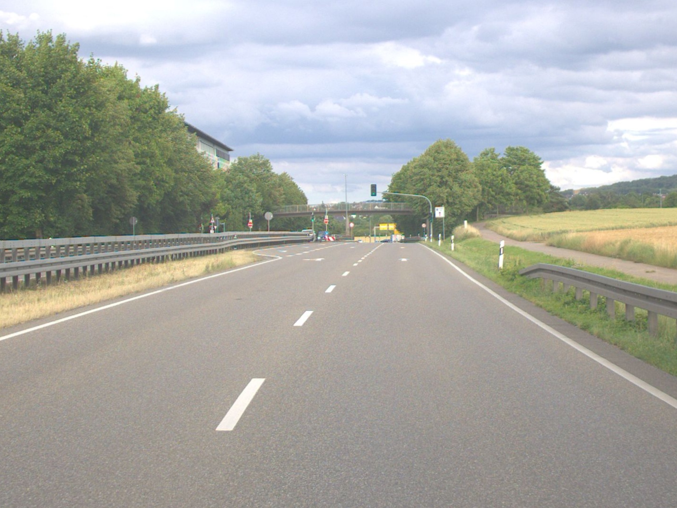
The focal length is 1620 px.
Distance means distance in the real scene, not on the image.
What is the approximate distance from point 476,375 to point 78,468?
266 inches

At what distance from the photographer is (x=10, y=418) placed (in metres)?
12.5

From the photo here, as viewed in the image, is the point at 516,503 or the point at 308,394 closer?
the point at 516,503

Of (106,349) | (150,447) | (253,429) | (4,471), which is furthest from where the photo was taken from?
(106,349)

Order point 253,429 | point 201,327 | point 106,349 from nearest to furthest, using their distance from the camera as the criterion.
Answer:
point 253,429
point 106,349
point 201,327

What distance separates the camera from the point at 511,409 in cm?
1307

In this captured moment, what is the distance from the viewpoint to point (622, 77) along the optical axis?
64.3 feet

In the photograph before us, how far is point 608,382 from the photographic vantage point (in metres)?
15.2

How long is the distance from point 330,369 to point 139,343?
384 cm

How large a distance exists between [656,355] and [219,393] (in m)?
6.04

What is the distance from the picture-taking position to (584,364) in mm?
17027

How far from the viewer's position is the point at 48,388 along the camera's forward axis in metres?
14.5

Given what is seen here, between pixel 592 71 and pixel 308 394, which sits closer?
pixel 308 394

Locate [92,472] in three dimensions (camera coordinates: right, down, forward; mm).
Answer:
(-1494, 1317, 9866)

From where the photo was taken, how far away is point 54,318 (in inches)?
974

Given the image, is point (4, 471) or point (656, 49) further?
point (656, 49)

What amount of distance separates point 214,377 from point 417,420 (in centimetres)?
386

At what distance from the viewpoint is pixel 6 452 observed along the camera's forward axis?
34.7 feet

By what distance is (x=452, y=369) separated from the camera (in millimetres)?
16470

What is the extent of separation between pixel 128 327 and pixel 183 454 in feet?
39.2

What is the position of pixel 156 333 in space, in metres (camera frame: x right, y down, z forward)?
(-2.42, 1.05, 21.55)

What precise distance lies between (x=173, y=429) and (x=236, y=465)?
176 centimetres

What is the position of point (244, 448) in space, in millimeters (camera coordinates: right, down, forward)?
(-628, 1290, 10869)
